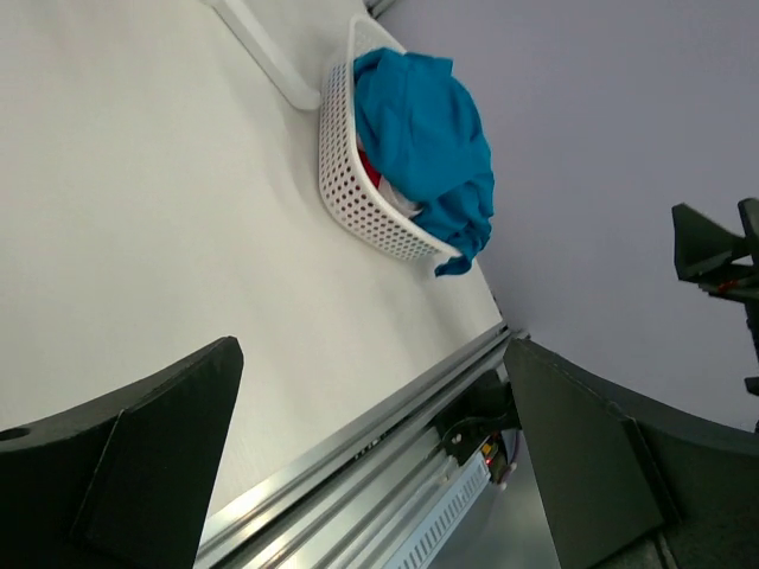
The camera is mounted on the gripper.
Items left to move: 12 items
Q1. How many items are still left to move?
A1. There are 12 items left to move.

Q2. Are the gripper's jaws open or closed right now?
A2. Open

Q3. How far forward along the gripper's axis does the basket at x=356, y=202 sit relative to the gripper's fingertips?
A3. 33.7cm

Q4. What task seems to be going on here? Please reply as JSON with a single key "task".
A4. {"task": "picking up or placing cloth items at a laundry basket"}

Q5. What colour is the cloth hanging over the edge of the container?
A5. Teal blue

